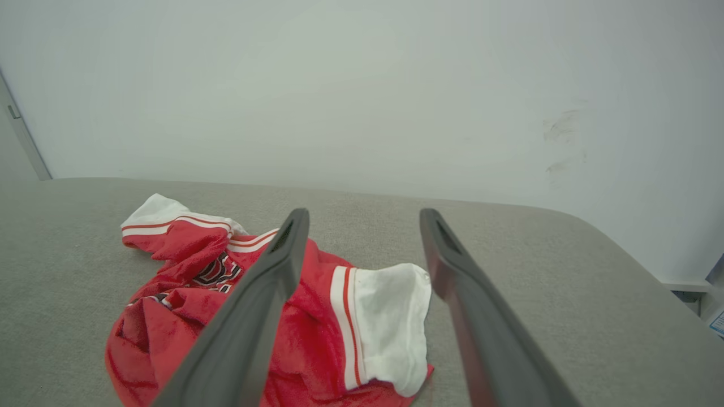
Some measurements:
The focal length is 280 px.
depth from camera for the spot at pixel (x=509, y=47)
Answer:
Estimated at 529 millimeters.
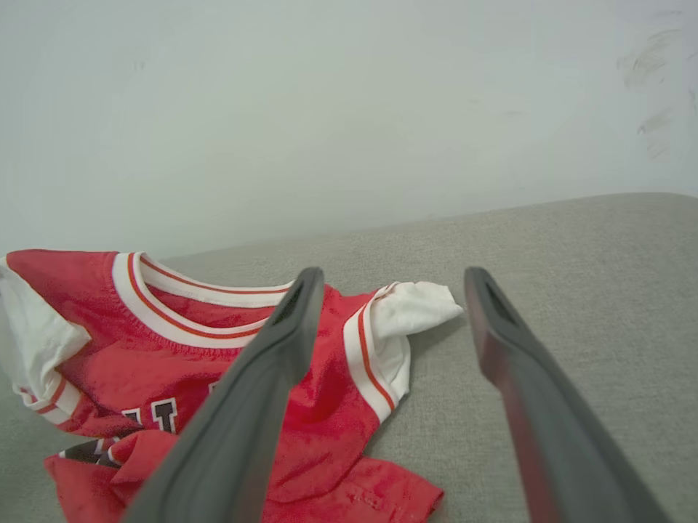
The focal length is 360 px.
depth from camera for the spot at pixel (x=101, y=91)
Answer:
Estimated at 611 millimeters.
